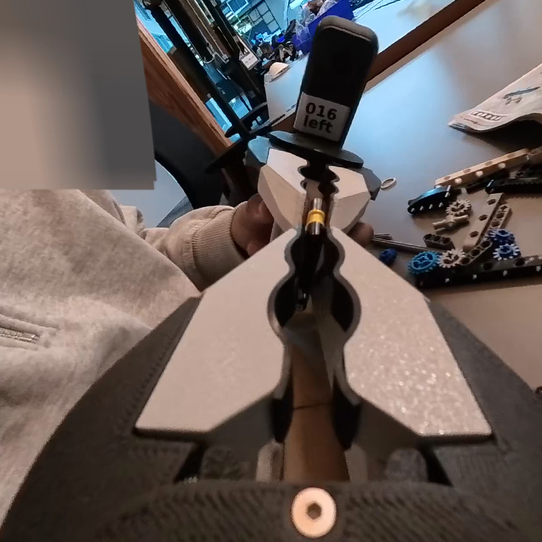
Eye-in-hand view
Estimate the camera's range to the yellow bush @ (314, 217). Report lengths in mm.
152
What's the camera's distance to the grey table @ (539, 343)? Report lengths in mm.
152
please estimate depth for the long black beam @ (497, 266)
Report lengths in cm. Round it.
19
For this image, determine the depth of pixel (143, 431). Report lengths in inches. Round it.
3
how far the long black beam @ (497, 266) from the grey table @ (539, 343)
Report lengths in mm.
50
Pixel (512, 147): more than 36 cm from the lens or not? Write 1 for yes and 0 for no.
0
